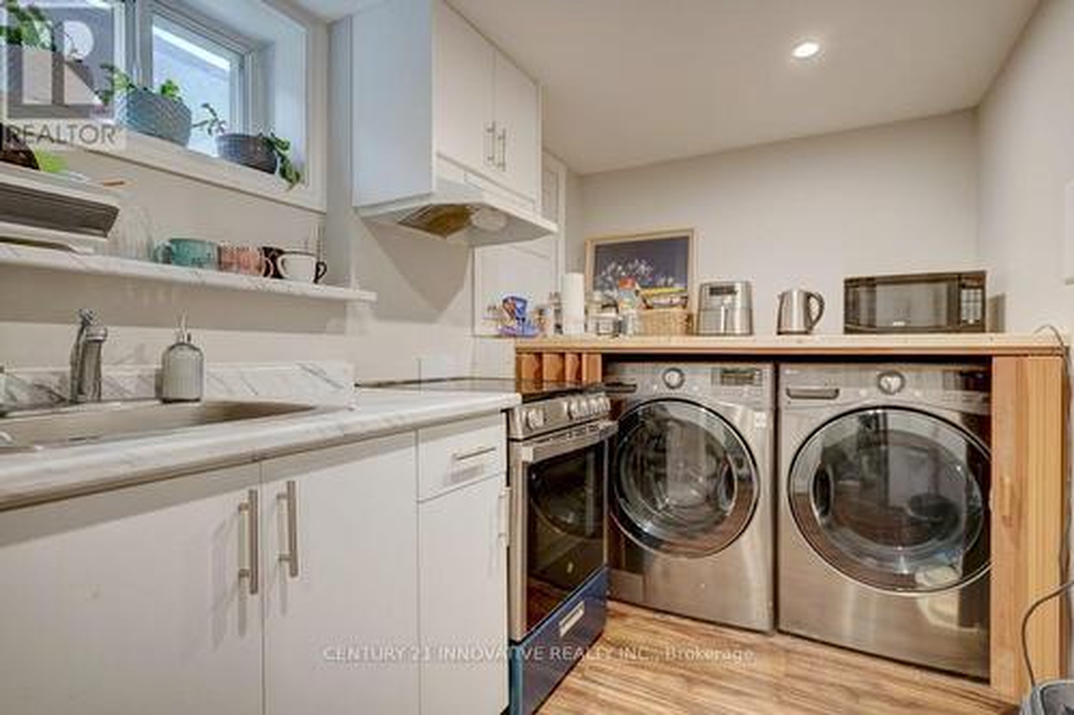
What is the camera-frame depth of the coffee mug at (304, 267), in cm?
156.6
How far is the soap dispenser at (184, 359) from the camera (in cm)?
122.2
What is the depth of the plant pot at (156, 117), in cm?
135.9
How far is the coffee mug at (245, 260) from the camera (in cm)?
145.5
